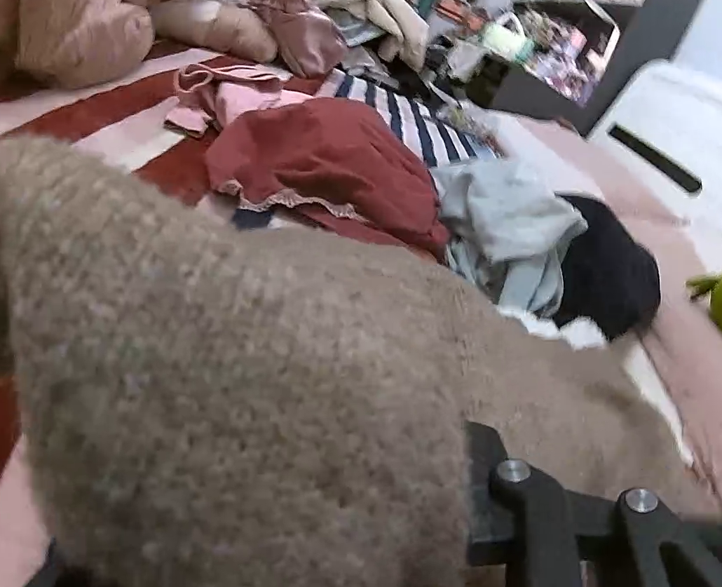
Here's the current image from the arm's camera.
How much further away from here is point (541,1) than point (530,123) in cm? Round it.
68 cm.

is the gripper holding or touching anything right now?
It seems to be up against the brown knit fabric, but I can't tell from this view if it's actually gripping it.

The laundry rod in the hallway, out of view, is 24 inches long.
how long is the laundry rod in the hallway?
24 inches

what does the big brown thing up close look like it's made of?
It looks like a fuzzy knitted fabric, similar to wool.

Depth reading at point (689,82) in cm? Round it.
98 cm.

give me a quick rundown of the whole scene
Clothes in several colors are piled on what looks like a bed with striped and pink covers. A fuzzy brown knit fills most of the foreground, with part of the black gripper at the bottom. There's a cluttered area of small items at the back and a white panel with a dark slot on the right.

